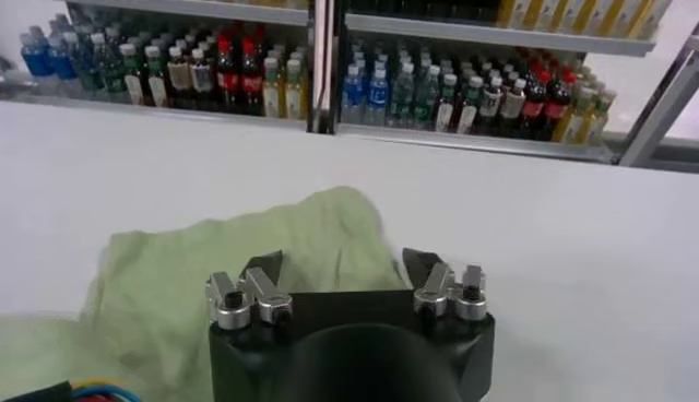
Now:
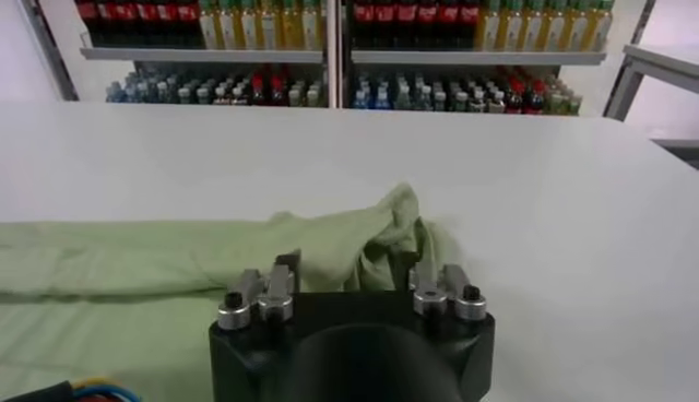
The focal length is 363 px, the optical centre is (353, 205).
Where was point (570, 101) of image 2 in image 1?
[600, 96]
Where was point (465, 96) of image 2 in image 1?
[480, 82]
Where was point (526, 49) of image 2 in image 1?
[562, 30]
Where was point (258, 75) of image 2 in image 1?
[226, 35]
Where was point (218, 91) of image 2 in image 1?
[173, 51]
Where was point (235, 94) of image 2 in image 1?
[195, 57]
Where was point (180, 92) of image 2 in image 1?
[123, 49]
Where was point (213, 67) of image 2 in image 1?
[170, 16]
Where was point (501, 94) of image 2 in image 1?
[523, 83]
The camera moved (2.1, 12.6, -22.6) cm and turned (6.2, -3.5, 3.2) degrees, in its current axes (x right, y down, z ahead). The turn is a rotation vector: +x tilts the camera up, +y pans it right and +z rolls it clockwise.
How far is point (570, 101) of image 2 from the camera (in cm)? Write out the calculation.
Same point in image 1: (600, 96)
Lens distortion: small
With the camera's turn undone = (600, 96) rotated by (-6.2, 3.5, -3.2) degrees = (620, 120)
Parallax in x = 620 - 570 = 50 px
Pixels from centre = 620 - 353 = 267 px
Depth = (focal length * move right - pixels from centre * move ahead) / parallax = (363 * 2.1 - 267 * (-22.6)) / 50 = (762.3 - (-6034.2)) / 50 = 6796.5 / 50 = 135.9 cm
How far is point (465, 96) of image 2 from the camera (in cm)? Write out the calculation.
Same point in image 1: (480, 82)
Lens distortion: small
With the camera's turn undone = (480, 82) rotated by (-6.2, 3.5, -3.2) degrees = (495, 115)
Parallax in x = 495 - 465 = 30 px
Pixels from centre = 495 - 353 = 142 px
Depth = (focal length * move right - pixels from centre * move ahead) / parallax = (363 * 2.1 - 142 * (-22.6)) / 30 = (762.3 - (-3209.2)) / 30 = 3971.5 / 30 = 132.4 cm
